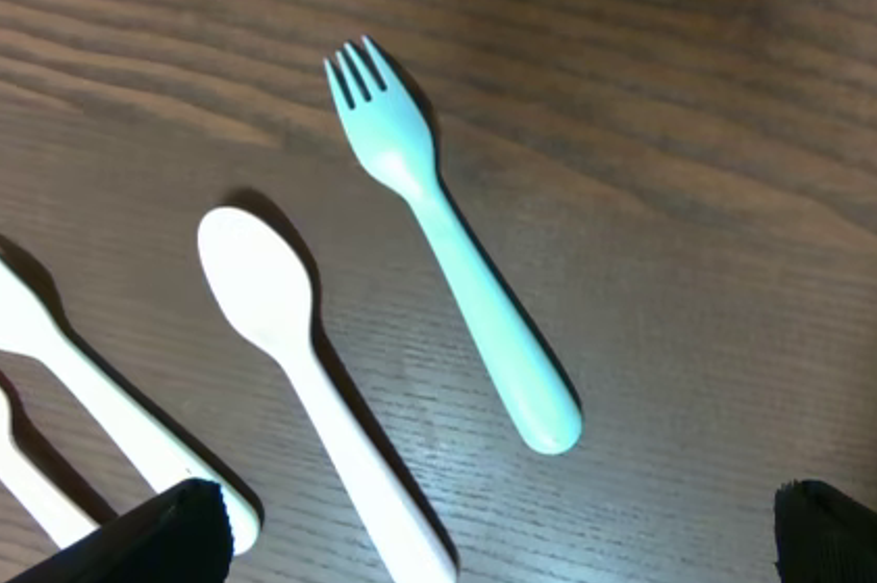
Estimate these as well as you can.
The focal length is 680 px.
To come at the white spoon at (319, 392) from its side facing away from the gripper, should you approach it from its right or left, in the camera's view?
Left
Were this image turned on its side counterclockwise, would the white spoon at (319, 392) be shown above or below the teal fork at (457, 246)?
Below
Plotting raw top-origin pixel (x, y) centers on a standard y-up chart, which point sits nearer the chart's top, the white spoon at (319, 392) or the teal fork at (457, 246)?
The white spoon
